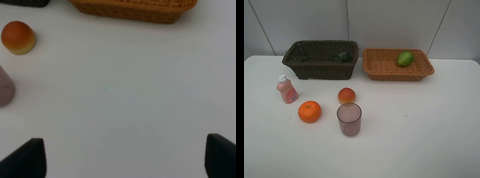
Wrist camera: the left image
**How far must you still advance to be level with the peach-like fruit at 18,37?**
357 mm

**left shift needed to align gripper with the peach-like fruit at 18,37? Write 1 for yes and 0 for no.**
1

